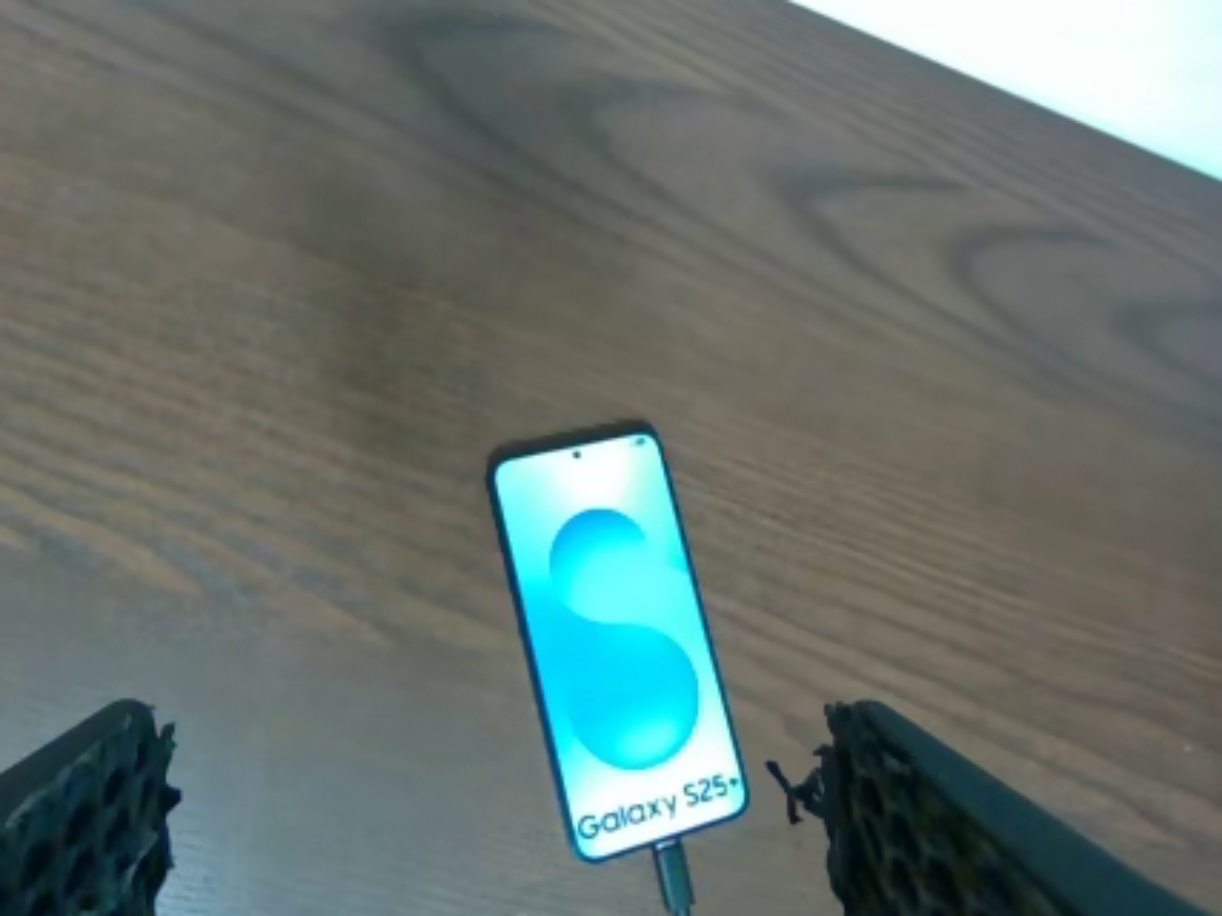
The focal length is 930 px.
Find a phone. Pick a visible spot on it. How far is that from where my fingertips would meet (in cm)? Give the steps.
Where the fingertips would meet: at (480, 757), depth: about 9.5 cm
Phone: at (636, 717), depth: about 36.0 cm
Forward = object depth - fingertip depth = 36.0 - 9.5 = 26.5 cm
Right of the fingertips: about 5.8 cm
Down from the fingertips: about 7.8 cm
Distance = sqrt(forward^2 + right^2 + down^2) = sqrt(26.5^2 + 5.8^2 + 7.8^2) = 28.2 cm
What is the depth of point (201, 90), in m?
0.381
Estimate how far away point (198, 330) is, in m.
0.361
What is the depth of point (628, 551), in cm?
37.3
